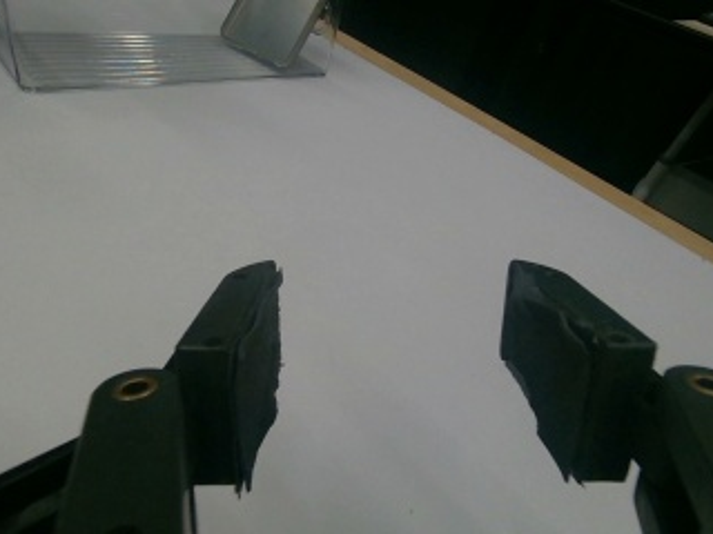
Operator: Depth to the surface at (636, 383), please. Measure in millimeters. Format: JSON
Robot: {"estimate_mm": 72}
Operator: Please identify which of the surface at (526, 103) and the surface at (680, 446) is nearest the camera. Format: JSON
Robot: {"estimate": "surface at (680, 446)"}
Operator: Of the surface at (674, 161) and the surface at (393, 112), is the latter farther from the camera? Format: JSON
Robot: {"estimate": false}
